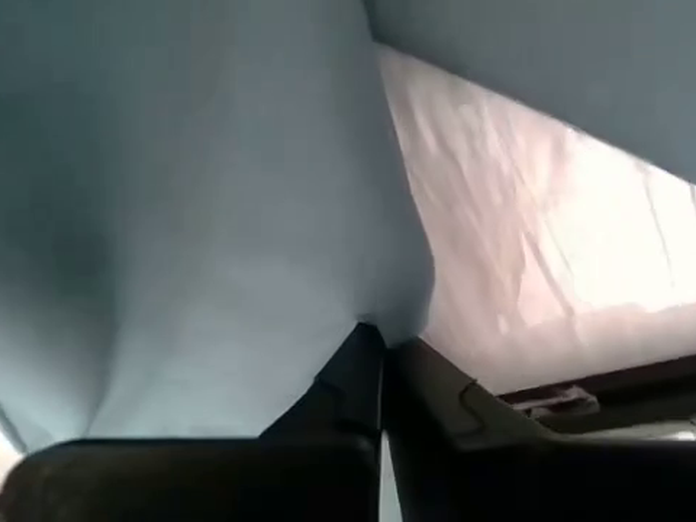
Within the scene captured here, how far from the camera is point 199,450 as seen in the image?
34 mm

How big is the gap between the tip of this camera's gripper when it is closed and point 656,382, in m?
0.089

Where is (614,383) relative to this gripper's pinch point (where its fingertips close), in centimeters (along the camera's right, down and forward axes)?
(7.3, 1.8, 3.4)

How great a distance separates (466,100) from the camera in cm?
8.8

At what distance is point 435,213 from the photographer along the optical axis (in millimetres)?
107

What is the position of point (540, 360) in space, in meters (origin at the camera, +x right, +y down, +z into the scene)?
(0.058, 0.030, 0.144)

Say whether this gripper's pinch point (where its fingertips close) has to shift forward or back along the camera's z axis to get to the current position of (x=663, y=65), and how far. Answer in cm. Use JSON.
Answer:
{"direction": "back", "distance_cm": 2.6}

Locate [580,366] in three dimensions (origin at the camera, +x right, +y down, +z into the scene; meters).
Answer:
(0.071, 0.032, 0.145)

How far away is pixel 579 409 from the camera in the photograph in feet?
0.474

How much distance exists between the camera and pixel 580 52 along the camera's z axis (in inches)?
3.28

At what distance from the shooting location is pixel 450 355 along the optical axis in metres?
0.144

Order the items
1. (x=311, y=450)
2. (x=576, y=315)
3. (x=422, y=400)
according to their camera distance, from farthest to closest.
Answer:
1. (x=576, y=315)
2. (x=422, y=400)
3. (x=311, y=450)

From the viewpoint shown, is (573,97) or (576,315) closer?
(573,97)

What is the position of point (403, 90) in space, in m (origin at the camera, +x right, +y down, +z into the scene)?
(0.010, -0.032, 0.089)

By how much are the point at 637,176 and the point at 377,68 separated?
0.055 m

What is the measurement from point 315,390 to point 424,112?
0.183 ft

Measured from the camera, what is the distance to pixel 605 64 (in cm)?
8.4

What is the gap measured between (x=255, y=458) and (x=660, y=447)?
3.1 centimetres

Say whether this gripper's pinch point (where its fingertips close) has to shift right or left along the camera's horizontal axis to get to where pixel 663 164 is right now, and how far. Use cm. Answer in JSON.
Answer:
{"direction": "right", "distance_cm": 5.8}

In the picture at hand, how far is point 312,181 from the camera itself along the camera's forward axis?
0.351 feet

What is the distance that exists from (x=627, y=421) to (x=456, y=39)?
0.391 feet

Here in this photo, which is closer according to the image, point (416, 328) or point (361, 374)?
point (361, 374)

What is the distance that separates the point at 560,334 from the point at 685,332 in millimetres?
33

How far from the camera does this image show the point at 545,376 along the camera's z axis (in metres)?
0.150

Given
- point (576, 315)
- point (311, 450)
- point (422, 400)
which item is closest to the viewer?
point (311, 450)
